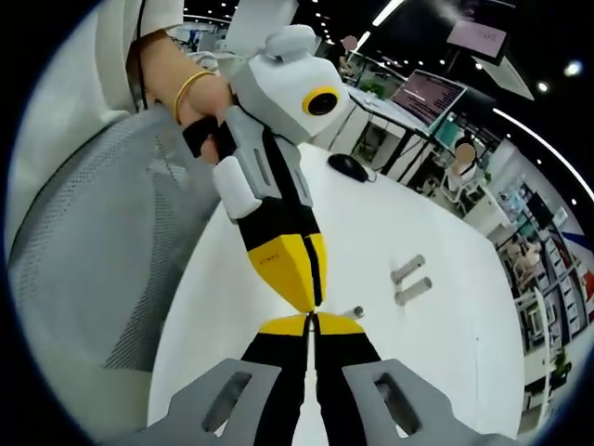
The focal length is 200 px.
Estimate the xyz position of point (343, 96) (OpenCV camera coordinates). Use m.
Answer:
(0.027, -0.094, 0.118)

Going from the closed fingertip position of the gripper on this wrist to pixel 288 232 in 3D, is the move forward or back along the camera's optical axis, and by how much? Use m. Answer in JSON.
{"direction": "back", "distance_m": 0.022}

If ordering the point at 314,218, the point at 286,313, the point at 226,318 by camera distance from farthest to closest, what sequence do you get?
the point at 286,313, the point at 226,318, the point at 314,218

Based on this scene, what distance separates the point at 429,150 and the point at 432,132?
0.336m

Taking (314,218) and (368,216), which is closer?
(314,218)

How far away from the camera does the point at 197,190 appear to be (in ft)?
0.801

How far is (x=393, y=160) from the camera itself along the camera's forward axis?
2.642ft

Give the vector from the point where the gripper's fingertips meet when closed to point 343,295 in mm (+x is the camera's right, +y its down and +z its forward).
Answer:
(46, 31, 129)

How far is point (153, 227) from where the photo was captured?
0.180 meters

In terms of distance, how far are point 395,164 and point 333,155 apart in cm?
177.4

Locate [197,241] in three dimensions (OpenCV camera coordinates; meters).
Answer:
(-0.153, 0.019, 0.244)

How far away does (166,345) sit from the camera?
136mm

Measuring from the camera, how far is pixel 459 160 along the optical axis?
1.570 metres

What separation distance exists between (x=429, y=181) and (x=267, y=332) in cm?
250.6

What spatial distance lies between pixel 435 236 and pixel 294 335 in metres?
0.520

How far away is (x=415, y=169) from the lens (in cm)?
192.3

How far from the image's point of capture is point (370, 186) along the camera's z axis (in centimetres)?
47.9

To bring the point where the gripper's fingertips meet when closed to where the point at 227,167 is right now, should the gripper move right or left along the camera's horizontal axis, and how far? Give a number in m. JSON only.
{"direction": "left", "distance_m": 0.045}

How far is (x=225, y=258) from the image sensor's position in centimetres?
22.8

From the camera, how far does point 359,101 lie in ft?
1.622

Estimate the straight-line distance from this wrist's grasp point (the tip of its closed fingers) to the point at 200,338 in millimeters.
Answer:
129

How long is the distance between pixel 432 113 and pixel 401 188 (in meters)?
0.296

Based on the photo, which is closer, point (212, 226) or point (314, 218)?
point (314, 218)

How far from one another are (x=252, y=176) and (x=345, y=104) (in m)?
0.094

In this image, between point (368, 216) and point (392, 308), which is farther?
point (368, 216)

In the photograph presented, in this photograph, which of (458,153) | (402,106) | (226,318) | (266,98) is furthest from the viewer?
(458,153)

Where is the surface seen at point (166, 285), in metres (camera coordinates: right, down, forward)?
(-0.172, 0.072, 0.188)
